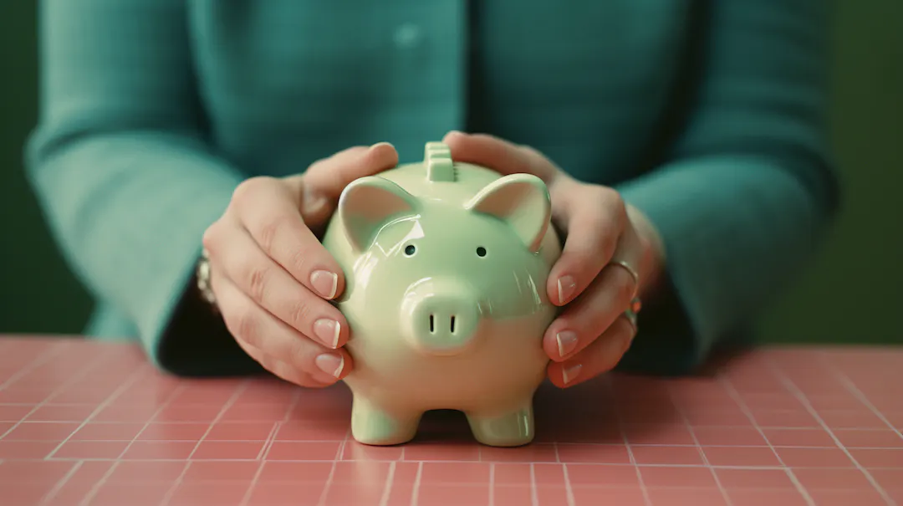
> Please tell me the depth of the point at (184, 200) as seen from the camera. Measure in inches. Just the number.
31.1
> Of the point at (274, 77) and the point at (487, 271), which is a longer way from the camera?
point at (274, 77)
> From this vantage point, how far off is the ceramic piggy bank at (445, 297)? Measure in inches. Just the number.
23.1
> Is the point at (527, 20) in excess of 20 inches from the lens? Yes or no?
yes
> Based on this photo, what's the distance between the point at (184, 200) and the ceramic piggy bank at (445, 297)? Measure in inches. Just the number.
10.2
